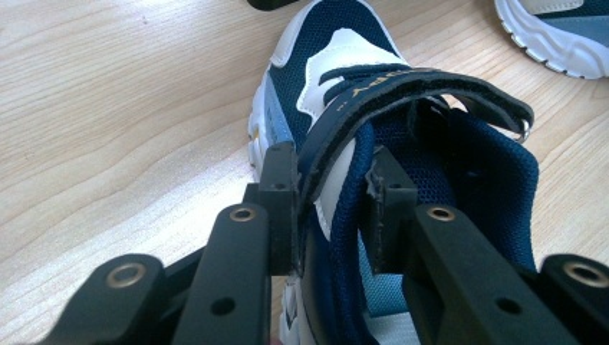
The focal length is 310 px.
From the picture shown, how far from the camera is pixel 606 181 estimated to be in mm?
212

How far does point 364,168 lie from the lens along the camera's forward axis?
0.092 m

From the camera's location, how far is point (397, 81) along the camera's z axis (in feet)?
0.312

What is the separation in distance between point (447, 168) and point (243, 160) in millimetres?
106

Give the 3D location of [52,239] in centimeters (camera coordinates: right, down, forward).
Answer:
(-11.9, 3.1, 14.6)

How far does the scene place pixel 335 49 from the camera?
0.151 m

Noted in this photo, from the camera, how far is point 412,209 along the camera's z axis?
81 millimetres

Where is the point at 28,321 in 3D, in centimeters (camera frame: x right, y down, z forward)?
(-11.8, 6.3, 13.3)

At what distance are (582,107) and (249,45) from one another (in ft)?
0.827

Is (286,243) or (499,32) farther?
(499,32)

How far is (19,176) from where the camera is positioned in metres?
0.153

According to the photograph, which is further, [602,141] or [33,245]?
[602,141]

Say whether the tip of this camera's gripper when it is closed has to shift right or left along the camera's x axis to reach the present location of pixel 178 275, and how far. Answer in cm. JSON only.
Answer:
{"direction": "left", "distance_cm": 3.2}

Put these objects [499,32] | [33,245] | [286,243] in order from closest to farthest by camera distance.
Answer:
[286,243] < [33,245] < [499,32]

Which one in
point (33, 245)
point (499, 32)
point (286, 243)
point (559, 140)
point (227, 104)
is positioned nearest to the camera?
point (286, 243)

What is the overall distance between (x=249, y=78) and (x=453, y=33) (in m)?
0.166

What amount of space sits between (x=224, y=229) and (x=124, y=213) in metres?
0.111

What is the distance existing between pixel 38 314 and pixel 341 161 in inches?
5.79

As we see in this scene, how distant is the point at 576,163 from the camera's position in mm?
214

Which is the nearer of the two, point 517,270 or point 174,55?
point 517,270

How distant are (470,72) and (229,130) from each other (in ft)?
0.594

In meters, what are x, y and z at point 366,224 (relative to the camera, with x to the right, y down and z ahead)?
(0.018, 0.015, 0.089)

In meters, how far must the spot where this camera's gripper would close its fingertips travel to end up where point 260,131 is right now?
0.058

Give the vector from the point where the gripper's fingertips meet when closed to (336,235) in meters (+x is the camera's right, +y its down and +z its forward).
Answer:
(0.005, 0.023, -0.018)

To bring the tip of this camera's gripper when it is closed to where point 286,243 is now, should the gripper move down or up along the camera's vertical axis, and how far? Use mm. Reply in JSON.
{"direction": "down", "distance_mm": 24}

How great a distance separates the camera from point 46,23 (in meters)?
0.188

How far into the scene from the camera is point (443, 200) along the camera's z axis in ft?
0.370
